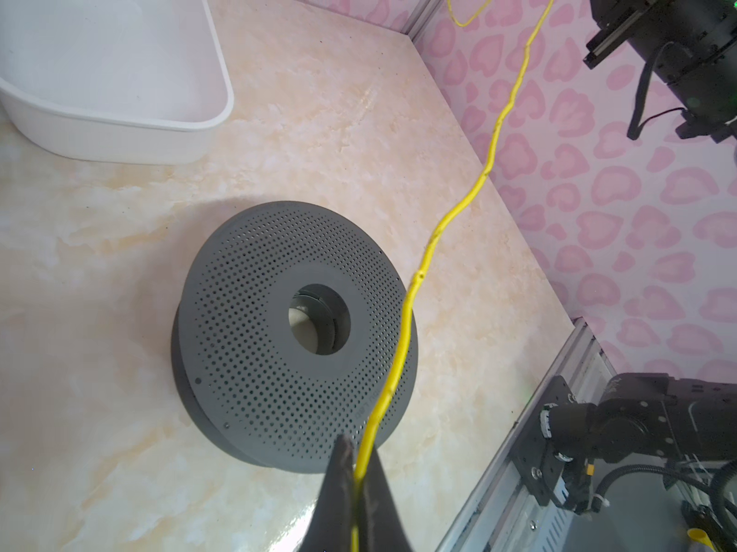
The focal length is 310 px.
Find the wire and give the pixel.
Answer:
(447, 220)

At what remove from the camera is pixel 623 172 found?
59.4 cm

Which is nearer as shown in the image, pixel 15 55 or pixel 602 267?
pixel 15 55

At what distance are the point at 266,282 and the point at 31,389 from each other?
0.507 feet

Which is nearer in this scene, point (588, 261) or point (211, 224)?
point (211, 224)

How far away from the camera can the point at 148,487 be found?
0.647 ft

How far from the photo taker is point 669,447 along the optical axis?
13.09 inches

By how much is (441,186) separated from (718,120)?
12.73 inches

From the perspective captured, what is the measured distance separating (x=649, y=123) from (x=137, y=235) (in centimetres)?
76.6

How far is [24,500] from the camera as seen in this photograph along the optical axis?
0.165 m

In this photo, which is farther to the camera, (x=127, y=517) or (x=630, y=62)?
(x=630, y=62)

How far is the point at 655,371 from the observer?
642mm

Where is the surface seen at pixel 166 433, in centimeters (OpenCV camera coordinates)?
(-14.4, 10.5, 21.3)

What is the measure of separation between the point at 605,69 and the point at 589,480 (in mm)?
630

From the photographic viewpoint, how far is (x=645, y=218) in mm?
592

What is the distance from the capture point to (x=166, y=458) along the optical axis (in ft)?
0.682

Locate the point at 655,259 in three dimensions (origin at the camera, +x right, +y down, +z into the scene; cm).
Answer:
(52.2, -2.8, 59.7)

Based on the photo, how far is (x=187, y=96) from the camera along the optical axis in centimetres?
32.1
